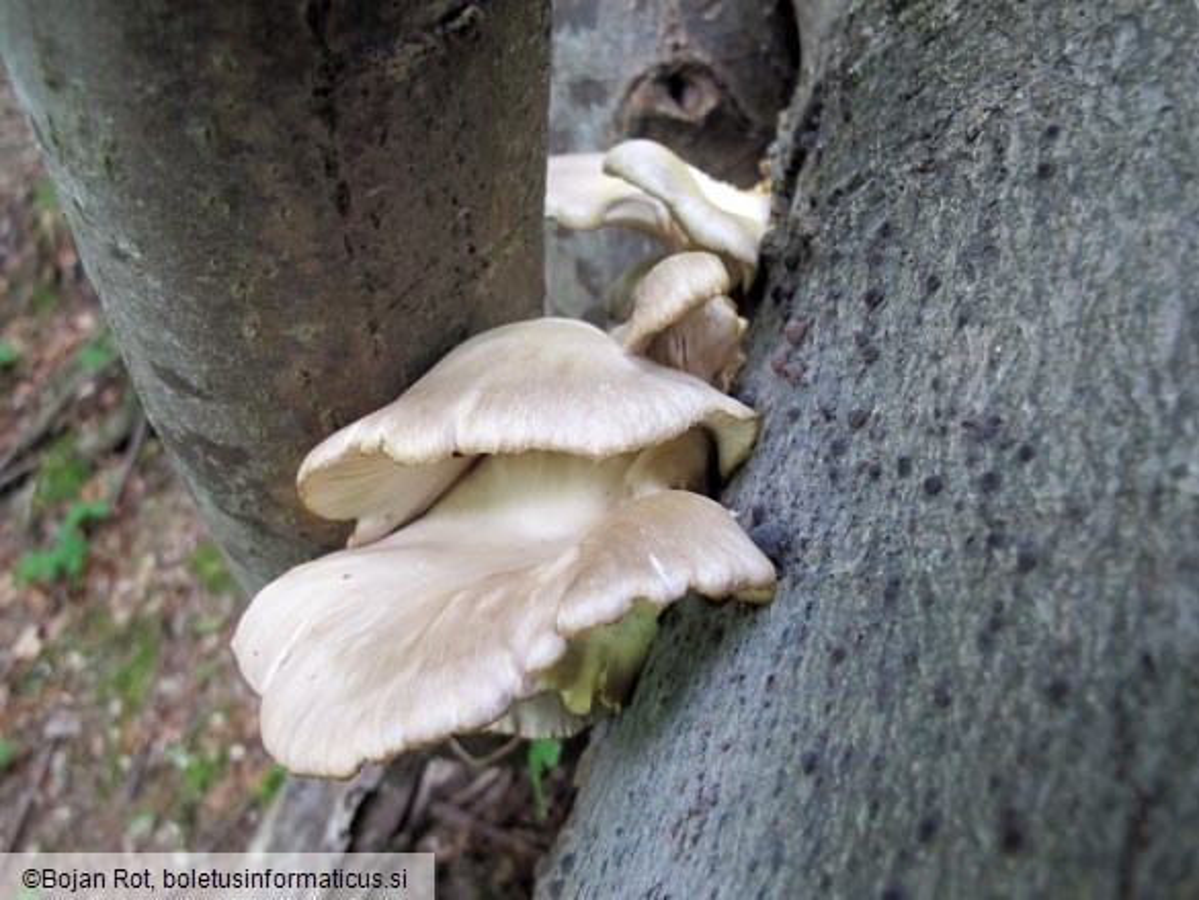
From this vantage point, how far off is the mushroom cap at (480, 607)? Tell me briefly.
The depth is 29 cm.
